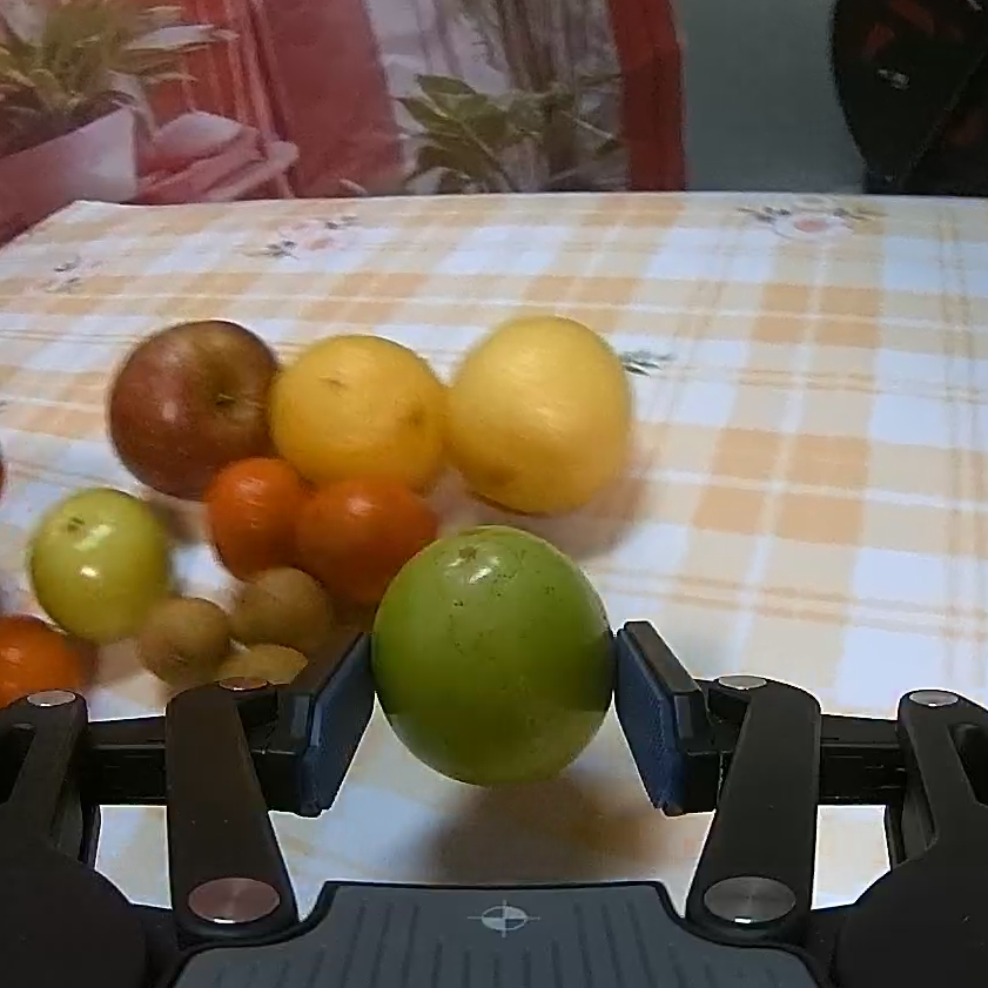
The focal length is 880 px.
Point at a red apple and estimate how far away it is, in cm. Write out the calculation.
Pixel: (190, 388)
Edges: (183, 500), (198, 322)
Apparent size = sqrt((198 - 183)^2 + (500 - 322)^2) = 179 px
True size ≈ 6.2 cm
Depth = focal length * true size / apparent size = 880 * 6.2 / 179 = 30.5 cm
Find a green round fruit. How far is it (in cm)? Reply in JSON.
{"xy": [490, 643], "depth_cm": 12.6}
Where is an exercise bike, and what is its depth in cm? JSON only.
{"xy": [980, 69], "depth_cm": 101.4}
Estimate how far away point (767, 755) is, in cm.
8.0
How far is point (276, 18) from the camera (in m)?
0.760
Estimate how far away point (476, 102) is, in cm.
90.7
